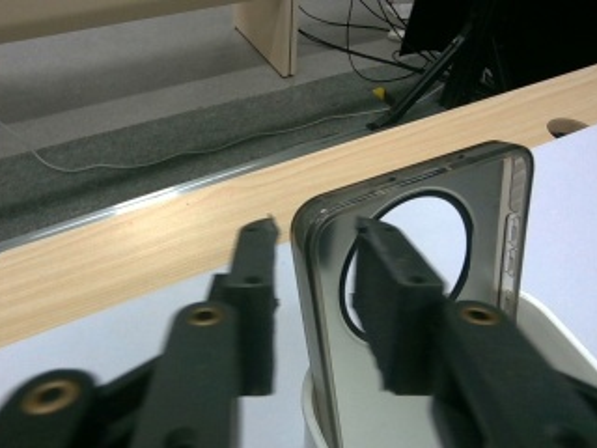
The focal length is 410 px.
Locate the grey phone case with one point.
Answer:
[489,236]

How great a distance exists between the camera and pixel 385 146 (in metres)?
0.398

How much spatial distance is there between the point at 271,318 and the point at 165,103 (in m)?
1.656

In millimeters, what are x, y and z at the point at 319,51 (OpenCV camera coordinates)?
(98, -798, 1874)

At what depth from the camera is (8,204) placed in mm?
1213

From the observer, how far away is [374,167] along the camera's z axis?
378 millimetres

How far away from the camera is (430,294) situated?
0.075 m

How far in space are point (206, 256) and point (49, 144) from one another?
4.567 feet

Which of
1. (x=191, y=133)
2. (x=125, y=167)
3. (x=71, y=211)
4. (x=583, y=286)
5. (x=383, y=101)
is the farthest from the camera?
(x=383, y=101)

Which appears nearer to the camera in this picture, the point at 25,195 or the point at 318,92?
the point at 25,195

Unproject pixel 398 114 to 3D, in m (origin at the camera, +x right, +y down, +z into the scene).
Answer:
(0.356, -0.391, 1.462)

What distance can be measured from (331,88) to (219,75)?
47.9cm

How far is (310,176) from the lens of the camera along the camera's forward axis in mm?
367

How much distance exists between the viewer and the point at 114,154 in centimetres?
137.0

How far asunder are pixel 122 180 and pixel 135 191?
74mm

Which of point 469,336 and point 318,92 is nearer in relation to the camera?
point 469,336

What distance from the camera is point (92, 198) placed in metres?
1.237

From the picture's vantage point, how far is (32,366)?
225mm
